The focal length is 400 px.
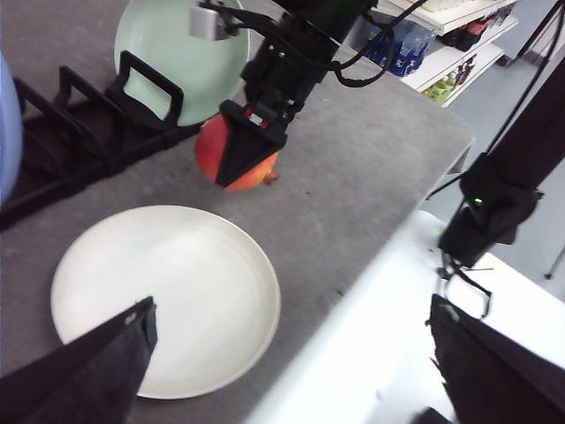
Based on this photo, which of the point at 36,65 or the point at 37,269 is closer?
the point at 37,269

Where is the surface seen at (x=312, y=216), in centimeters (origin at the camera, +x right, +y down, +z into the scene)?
(2.5, 0.8, 54.0)

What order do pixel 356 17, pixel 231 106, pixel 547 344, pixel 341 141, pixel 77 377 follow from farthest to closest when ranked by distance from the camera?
pixel 341 141 → pixel 547 344 → pixel 231 106 → pixel 356 17 → pixel 77 377

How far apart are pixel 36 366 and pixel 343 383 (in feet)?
1.165

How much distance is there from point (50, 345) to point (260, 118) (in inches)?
10.48

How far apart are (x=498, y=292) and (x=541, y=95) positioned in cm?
26.6

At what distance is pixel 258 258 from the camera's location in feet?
1.433

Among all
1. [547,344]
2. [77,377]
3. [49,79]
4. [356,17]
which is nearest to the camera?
[77,377]

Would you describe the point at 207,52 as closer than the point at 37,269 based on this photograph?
No

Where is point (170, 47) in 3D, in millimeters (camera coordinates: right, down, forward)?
(-170, -227, 557)

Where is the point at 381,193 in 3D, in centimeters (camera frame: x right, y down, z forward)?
(13.7, -2.7, 62.6)

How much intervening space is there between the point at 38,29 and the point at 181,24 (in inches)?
10.15

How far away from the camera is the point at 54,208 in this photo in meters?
0.424

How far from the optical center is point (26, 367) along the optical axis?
8.3 cm

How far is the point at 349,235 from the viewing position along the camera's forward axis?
0.538 metres

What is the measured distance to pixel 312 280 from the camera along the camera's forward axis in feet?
1.536

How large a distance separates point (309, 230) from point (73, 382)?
1.460 ft

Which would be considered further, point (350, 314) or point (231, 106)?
point (350, 314)

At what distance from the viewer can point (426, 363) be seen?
1.446ft

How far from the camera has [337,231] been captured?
1.761 ft

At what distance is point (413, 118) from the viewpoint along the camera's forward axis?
0.839 metres

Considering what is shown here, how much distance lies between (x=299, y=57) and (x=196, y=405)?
0.314 m

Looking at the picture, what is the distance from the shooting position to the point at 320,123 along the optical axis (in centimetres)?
70.9
